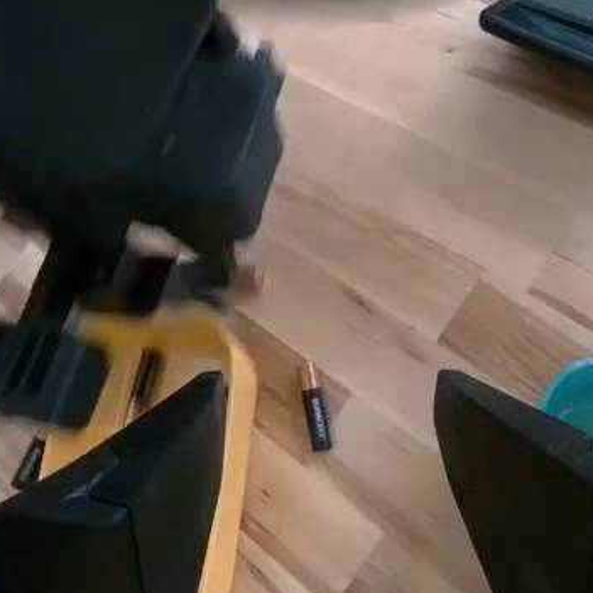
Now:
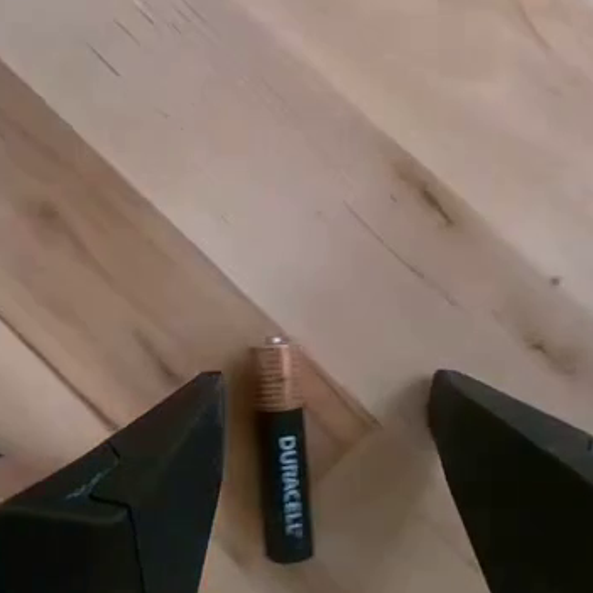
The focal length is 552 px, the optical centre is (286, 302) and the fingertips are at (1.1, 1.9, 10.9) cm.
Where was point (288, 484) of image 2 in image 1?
[317, 417]
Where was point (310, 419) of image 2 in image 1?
[324, 394]
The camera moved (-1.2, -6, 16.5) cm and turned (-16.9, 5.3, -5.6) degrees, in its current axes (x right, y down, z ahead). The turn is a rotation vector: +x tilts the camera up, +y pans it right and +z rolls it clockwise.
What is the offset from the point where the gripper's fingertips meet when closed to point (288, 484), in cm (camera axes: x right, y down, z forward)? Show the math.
In image 1: (317, 417)
Lens distortion: small
Corrected for the turn = (317, 417) rotated by (16.9, -5.3, 5.6) degrees = (262, 252)
Disparity in y = 252 - 484 = -232 px
Pixels from centre = 252 - 302 = -50 px
Depth = (focal length · move down - pixels from centre · move ahead) / disparity = (552 · (-6) - (-50) · 16.5) / (-232) = (-3312 - (-825)) / (-232) = -2487 / (-232) = 10.7 cm
Right of the camera = (x - centre x) · depth / focal length = (288 - 286) · 10.7 / 552 = 0.0 cm
Down from the camera = (y - centre y) · depth / focal length = (484 - 302) · 10.7 / 552 = 3.5 cm
From the fingertips = (right, down, depth) - fingertips = (0.0, 3.5, 10.7) - (1.1, 1.9, 10.9) = (-1.1, 1.6, -0.2) cm
Between the fingers? maybe
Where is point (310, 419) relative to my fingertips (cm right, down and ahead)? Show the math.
In image 1: (324, 394)
Lens distortion: small
Corrected for the turn = (324, 394) rotated by (16.9, -5.3, 5.6) degrees = (271, 231)
Disparity in y = 231 - 419 = -188 px
Pixels from centre = 231 - 302 = -71 px
Depth = (focal length · move down - pixels from centre · move ahead) / disparity = (552 · (-6) - (-71) · 16.5) / (-188) = (-3312 - (-1171.5)) / (-188) = -2140.5 / (-188) = 11.4 cm
Right of the camera = (x - centre x) · depth / focal length = (310 - 286) · 11.4 / 552 = 0.5 cm
Down from the camera = (y - centre y) · depth / focal length = (419 - 302) · 11.4 / 552 = 2.4 cm
From the fingertips = (right, down, depth) - fingertips = (0.5, 2.4, 11.4) - (1.1, 1.9, 10.9) = (-0.6, 0.5, 0.5) cm
Between the fingers? yes
